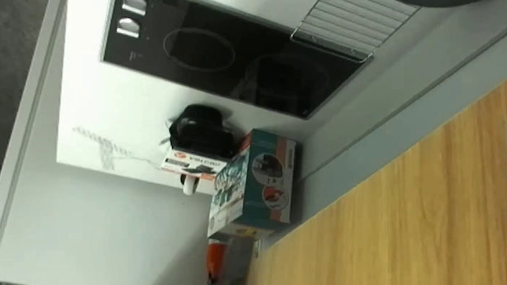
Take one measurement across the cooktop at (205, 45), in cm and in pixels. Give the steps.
True size: about 50.6 cm
Endpoints: (108, 16), (340, 86)
Size in the image = sqrt((340 - 108)^2 + (86 - 16)^2) = 242 px
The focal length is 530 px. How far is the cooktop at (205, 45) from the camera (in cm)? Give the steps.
Distance = focal length * true size / size in the image = 530 * 50.6 / 242 = 110.8 cm
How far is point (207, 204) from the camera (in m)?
1.908
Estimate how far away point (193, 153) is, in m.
1.331
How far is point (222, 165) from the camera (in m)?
1.423
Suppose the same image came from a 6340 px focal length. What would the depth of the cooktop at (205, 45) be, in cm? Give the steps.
Distance = focal length * true size / size in the image = 6340 * 50.6 / 242 = 1325.6 cm
